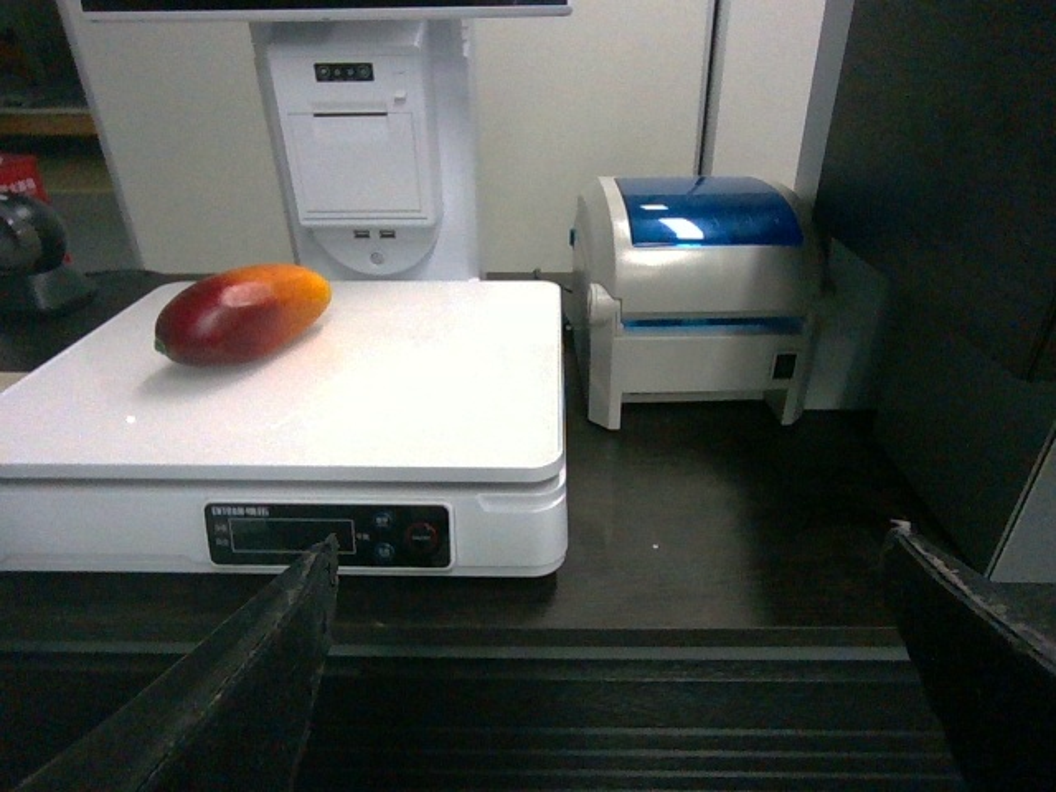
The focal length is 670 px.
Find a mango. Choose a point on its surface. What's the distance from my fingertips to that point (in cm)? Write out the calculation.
Where the fingertips would meet: at (597, 558), depth: about 10.1 cm
Mango: at (241, 312), depth: about 41.4 cm
Ahead = object depth - fingertip depth = 41.4 - 10.1 = 31.3 cm
Right of the fingertips: about -19.2 cm
Down from the fingertips: about -8.2 cm
Total distance = sqrt(ahead^2 + right^2 + down^2) = sqrt(31.3^2 + (-19.2)^2 + (-8.2)^2) = 37.6 cm
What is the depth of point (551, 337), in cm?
48.7
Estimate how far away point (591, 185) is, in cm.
56.8
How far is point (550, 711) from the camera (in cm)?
39.3
